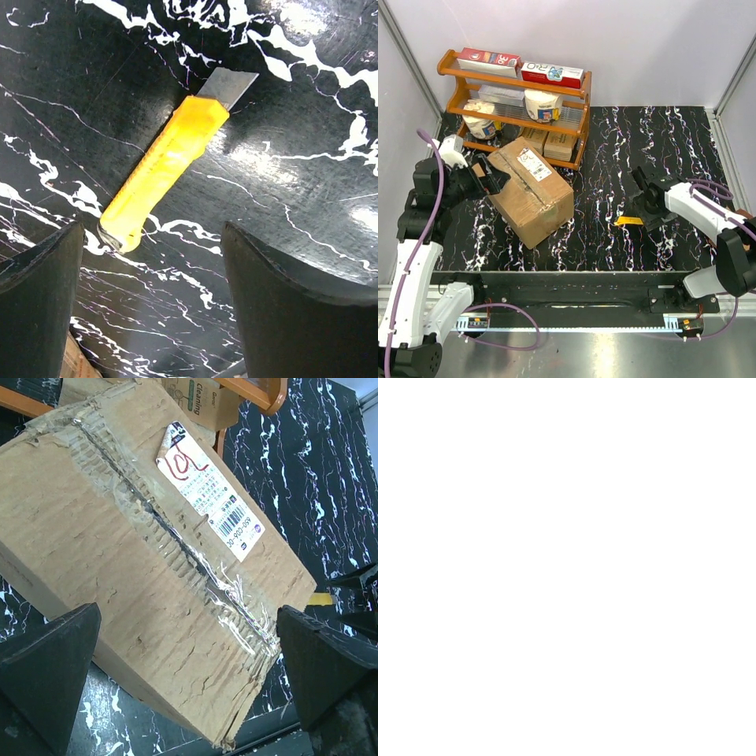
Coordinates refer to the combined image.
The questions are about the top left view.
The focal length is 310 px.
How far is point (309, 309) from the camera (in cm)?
6.5
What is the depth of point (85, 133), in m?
0.183
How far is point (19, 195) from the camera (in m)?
0.223
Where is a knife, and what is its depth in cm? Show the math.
Pixel: (166, 169)
Opposite edges: (155, 139), (190, 164)
Span in pixels = sqrt((190 - 155)^2 + (164 - 139)^2) = 43 px
True span: about 2.4 cm
Distance = focal length * true span / span in pixels = 310 * 2.4 / 43 = 17.3 cm
